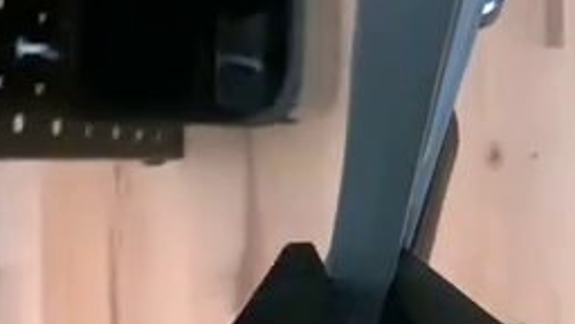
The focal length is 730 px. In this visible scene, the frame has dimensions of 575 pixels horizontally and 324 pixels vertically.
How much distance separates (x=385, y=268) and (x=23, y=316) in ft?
1.315

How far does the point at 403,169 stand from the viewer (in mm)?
79

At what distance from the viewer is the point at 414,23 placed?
68mm

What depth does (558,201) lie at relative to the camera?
1.293 ft

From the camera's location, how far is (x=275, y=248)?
41.8 centimetres

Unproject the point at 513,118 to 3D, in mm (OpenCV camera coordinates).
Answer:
(124, -24, 398)

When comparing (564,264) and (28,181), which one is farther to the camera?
(28,181)

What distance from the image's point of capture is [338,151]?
16.21 inches

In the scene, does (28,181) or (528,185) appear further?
(28,181)

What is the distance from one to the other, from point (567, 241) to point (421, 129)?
1.147 feet

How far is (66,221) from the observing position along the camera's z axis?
438mm

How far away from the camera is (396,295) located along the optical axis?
0.088 metres

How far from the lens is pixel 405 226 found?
0.086 meters

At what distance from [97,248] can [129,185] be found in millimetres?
42

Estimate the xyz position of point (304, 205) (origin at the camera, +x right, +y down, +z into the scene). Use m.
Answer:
(0.010, 0.025, 0.415)

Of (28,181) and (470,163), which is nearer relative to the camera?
(470,163)

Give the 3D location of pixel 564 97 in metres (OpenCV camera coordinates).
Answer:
(0.151, -0.035, 0.394)

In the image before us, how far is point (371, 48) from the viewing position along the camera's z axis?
2.78 inches

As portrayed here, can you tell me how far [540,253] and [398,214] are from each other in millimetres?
340

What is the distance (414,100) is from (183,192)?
362 millimetres

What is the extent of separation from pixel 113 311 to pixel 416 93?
390 millimetres
